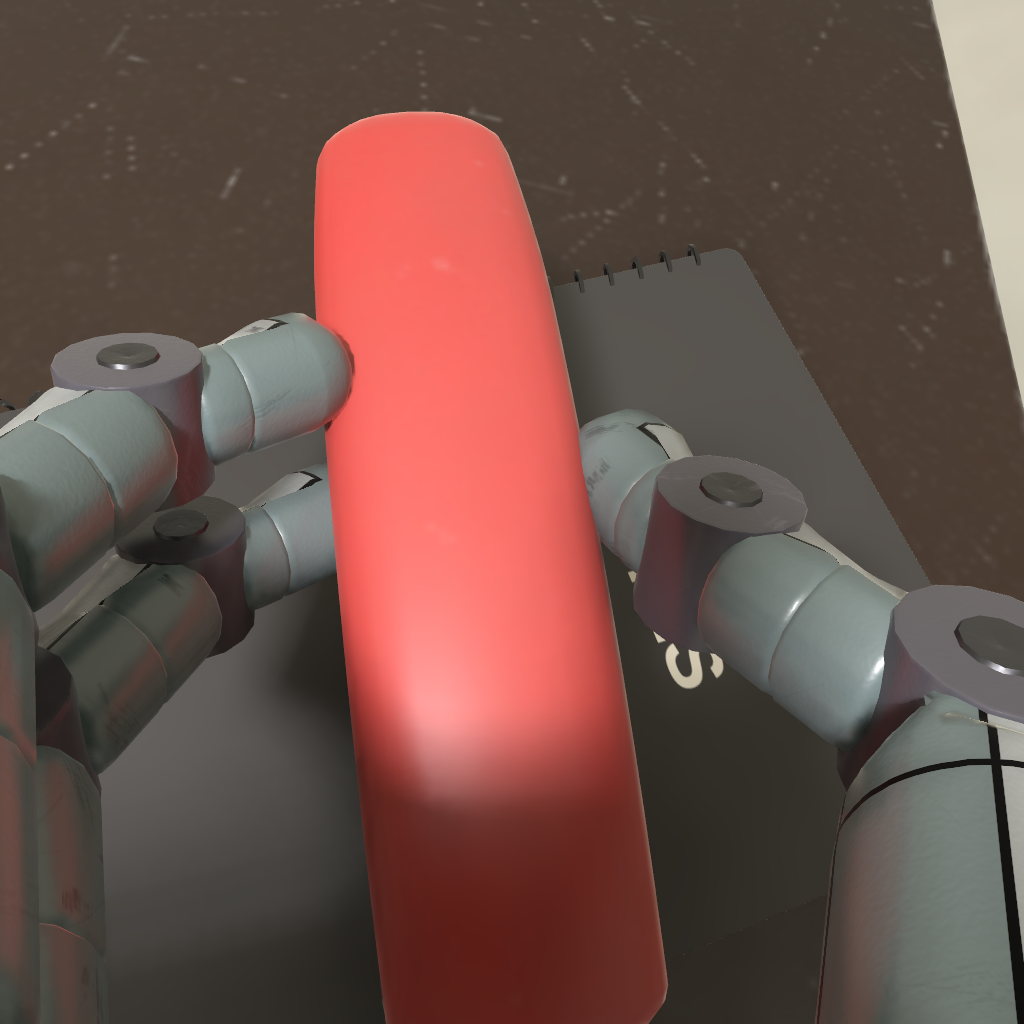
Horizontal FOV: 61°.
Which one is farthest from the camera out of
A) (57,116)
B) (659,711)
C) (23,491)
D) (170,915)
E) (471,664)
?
(57,116)

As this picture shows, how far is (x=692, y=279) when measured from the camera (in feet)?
0.739

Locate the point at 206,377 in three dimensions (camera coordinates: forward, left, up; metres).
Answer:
(0.102, 0.036, 0.016)

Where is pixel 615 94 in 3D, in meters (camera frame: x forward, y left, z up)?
(0.270, -0.032, 0.130)

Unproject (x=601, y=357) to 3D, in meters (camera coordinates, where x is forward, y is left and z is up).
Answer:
(0.212, -0.022, 0.038)

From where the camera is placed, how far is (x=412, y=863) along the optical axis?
0.327 ft

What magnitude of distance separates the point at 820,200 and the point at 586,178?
7.0cm

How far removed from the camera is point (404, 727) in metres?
0.103

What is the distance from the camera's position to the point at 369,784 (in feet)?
0.339

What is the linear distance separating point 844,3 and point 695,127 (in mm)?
88

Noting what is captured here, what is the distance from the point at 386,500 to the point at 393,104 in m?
0.192

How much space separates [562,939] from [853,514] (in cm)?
13.3

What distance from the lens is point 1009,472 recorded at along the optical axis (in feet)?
0.730

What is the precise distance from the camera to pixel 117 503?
8.8 cm

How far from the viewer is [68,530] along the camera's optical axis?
0.081 metres

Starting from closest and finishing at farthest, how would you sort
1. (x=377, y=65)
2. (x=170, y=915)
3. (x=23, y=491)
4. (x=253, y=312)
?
(x=23, y=491) → (x=170, y=915) → (x=253, y=312) → (x=377, y=65)

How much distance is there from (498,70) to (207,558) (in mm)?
219

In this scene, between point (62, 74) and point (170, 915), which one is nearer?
point (170, 915)

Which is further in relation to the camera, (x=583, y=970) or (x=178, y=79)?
(x=178, y=79)

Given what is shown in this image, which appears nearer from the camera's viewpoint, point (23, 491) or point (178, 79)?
point (23, 491)

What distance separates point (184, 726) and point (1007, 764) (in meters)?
0.143

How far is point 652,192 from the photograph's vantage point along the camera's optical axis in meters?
0.254

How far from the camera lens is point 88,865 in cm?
7.6
